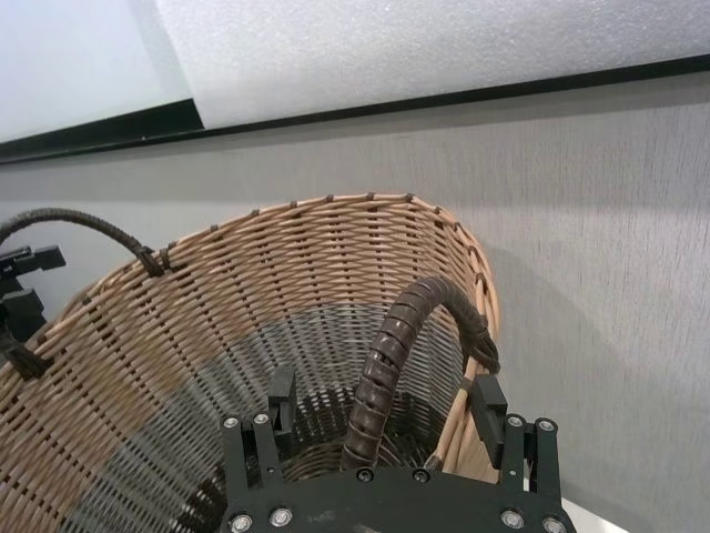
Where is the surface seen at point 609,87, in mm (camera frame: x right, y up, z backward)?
(216, 154, -368)

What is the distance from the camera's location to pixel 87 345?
1.234ft

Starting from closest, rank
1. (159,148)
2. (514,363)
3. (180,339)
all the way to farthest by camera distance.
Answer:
(180,339), (514,363), (159,148)

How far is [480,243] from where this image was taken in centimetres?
52.1

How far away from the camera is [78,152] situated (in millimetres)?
1000

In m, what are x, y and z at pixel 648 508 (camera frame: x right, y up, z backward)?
(0.393, -0.319, -0.580)

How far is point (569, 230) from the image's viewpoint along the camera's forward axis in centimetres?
45.2

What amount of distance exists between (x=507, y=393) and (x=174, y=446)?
437 mm

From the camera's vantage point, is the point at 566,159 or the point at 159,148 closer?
the point at 566,159

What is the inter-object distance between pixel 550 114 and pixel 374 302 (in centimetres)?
25.4

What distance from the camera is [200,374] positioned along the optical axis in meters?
0.46

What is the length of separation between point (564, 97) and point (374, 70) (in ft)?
0.63

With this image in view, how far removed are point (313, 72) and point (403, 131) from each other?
4.95 inches

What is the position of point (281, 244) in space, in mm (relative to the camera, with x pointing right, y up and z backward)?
(-78, 25, -463)

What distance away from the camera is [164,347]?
17.01 inches

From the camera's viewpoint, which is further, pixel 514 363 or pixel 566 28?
pixel 514 363

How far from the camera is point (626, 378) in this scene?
1.648 feet

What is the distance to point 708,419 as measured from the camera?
1.553 ft

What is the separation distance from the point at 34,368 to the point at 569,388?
1.875ft

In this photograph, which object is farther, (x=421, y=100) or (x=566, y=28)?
(x=421, y=100)

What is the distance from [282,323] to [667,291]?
39.9 cm

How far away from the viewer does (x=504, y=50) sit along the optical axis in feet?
1.26

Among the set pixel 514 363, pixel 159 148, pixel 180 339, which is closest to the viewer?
pixel 180 339
